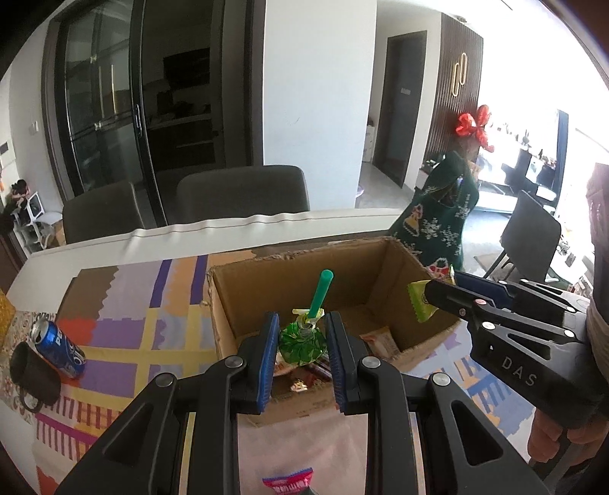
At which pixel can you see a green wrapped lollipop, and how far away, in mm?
(303, 341), 114 mm

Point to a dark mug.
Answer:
(32,375)

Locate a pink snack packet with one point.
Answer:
[289, 484]

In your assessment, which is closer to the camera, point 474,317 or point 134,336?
point 474,317

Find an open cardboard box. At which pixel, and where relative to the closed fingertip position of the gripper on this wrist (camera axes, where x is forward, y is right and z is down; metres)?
(381, 282), offset (0.199, 0.117, 0.000)

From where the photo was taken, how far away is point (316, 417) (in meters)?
0.248

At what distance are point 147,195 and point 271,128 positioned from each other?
0.947 meters

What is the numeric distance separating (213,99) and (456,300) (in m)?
1.573

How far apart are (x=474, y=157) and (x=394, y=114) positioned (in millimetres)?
1376

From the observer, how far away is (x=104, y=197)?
1.809ft

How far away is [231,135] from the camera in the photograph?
4.106ft

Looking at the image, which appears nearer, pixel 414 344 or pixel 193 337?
pixel 414 344

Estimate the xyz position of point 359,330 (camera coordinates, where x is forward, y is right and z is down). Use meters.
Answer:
(0.344, 0.089, 0.110)

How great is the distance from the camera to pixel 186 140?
2.573 metres

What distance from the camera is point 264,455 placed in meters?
0.205

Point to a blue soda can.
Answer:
(57, 348)

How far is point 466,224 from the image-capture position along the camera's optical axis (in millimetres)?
2109

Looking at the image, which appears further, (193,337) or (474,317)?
(193,337)

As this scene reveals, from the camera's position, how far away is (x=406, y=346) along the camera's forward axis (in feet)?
0.957

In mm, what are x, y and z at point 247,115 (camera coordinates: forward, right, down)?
(1081, -296, -779)

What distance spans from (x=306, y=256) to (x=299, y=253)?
0.034ft

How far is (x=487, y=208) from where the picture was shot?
7.136 feet
